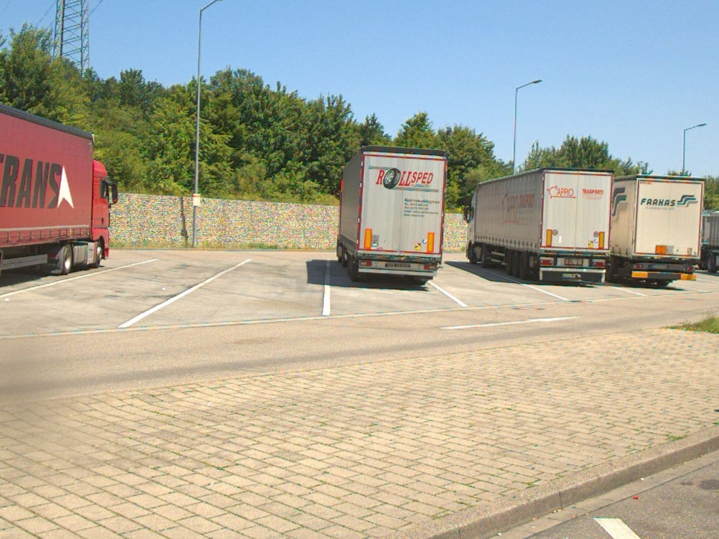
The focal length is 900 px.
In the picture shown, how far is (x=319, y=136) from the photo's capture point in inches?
2339

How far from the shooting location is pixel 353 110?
2441 inches

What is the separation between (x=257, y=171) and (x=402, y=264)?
98.9ft

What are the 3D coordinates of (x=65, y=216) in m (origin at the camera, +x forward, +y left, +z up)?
(25.18, 8.26, 1.41)

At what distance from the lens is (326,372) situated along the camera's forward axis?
367 inches

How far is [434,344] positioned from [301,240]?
135 feet

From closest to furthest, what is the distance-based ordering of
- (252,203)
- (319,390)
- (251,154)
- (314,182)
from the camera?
1. (319,390)
2. (252,203)
3. (251,154)
4. (314,182)

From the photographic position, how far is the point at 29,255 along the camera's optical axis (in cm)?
2367

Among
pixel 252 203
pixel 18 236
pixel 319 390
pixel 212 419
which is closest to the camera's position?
pixel 212 419

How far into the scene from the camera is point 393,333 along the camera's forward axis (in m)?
15.0

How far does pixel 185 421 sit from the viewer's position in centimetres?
685

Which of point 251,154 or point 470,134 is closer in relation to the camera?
point 251,154

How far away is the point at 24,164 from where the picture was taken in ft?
70.9

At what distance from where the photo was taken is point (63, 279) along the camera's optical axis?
24.7 meters

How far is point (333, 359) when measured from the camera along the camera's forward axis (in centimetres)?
1131

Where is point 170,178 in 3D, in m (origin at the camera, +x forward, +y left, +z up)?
(50.13, 10.55, 4.84)

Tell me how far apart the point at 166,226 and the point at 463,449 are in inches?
1668

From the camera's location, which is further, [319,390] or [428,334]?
[428,334]

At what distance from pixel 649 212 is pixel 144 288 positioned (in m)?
19.4

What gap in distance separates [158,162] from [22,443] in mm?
44972

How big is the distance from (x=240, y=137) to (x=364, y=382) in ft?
157

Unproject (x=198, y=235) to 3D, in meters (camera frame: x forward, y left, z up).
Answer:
(48.60, 8.70, 1.74)

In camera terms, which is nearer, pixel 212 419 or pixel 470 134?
pixel 212 419
